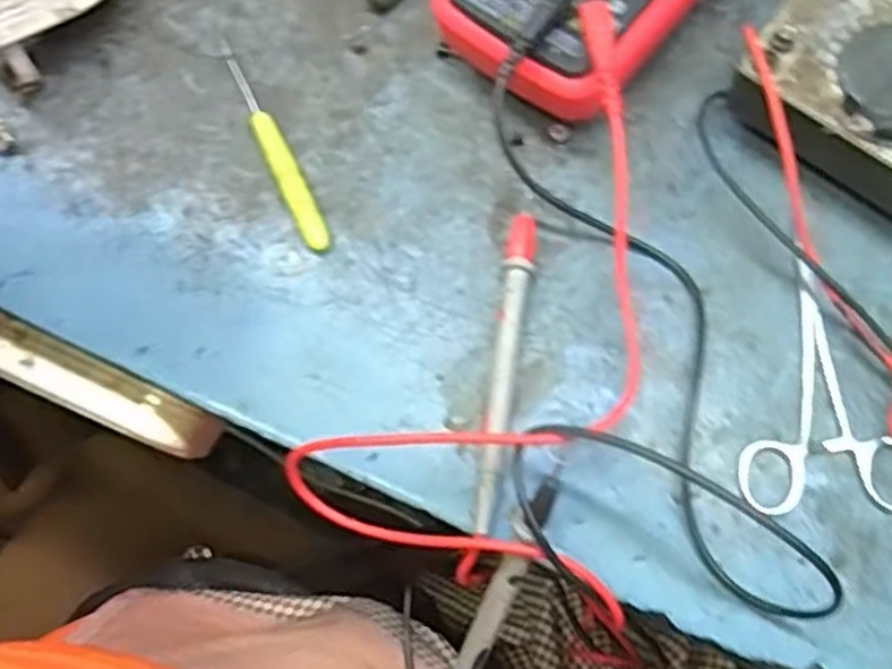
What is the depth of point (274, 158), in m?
0.366
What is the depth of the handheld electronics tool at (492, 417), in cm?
34.1
